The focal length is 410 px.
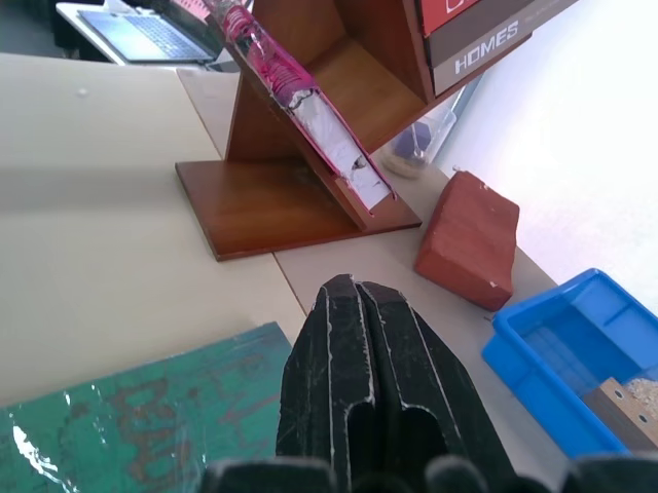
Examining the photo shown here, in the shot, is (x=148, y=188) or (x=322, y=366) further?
(x=148, y=188)

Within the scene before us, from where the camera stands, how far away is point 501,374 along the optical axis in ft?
1.35

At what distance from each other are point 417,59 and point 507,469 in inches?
13.63

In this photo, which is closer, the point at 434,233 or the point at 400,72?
the point at 400,72

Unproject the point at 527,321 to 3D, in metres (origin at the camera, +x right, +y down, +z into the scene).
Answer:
(0.230, 0.086, 0.455)

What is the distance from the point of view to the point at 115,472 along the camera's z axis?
0.24 metres

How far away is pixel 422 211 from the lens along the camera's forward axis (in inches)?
24.20

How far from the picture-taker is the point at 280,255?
44.7cm

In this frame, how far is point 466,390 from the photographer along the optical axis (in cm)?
6.2

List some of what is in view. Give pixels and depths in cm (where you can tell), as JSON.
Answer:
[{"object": "book", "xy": [298, 99], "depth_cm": 30.4}, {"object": "bookshelf", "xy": [279, 204]}]

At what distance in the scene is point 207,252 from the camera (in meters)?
0.42

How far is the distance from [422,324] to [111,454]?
9.95 inches

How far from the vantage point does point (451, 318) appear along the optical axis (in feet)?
1.51

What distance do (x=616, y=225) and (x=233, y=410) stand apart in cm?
74.6

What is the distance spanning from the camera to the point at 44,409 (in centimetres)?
25.2

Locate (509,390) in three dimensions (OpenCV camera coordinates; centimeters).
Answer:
(18.8, 14.8, 40.8)

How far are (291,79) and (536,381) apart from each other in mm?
342

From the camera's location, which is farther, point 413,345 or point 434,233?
point 434,233
